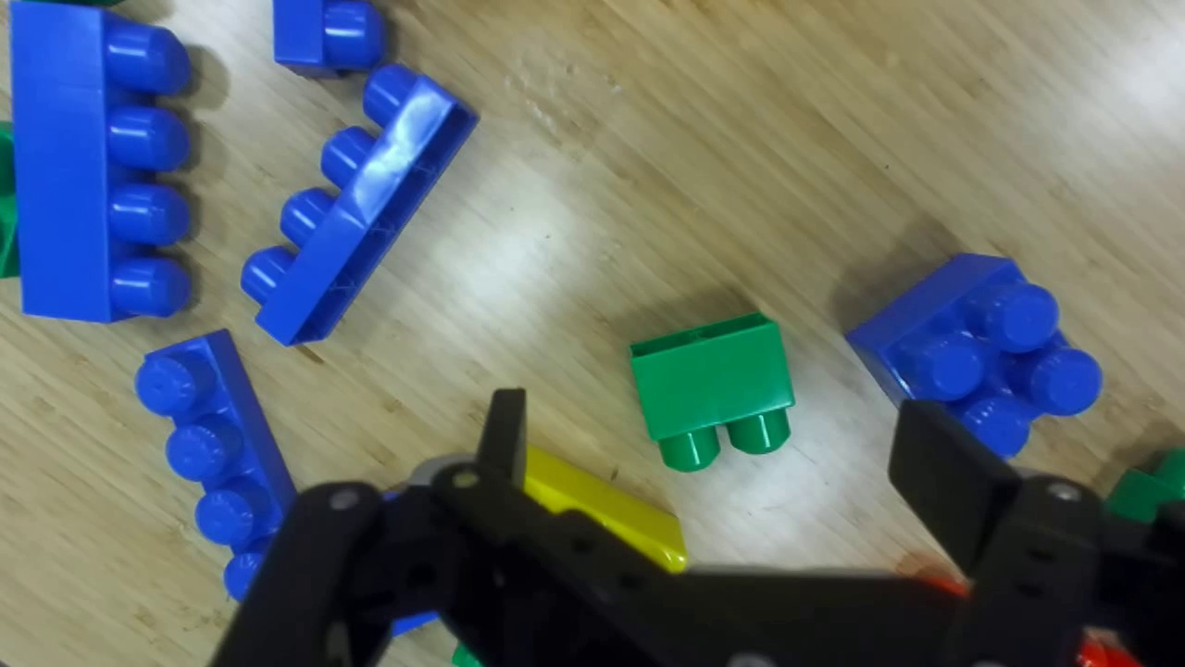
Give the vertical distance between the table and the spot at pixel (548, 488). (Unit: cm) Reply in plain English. It's 4.0 centimeters up.
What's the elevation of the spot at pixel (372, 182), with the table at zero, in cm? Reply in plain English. It's 3.1 centimeters up.
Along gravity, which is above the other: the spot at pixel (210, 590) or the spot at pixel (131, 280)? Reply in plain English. The spot at pixel (131, 280) is higher.
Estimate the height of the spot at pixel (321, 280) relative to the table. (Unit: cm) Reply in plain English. Its height is 3.1 centimeters.
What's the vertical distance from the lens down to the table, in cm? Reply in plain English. It's 31.5 centimeters up.
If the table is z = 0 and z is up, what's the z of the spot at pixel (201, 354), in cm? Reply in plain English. Its height is 1.8 centimeters.
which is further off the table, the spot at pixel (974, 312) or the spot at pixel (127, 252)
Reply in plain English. The spot at pixel (974, 312) is higher.
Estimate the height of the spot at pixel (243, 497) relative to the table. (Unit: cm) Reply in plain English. It's 3.1 centimeters up.
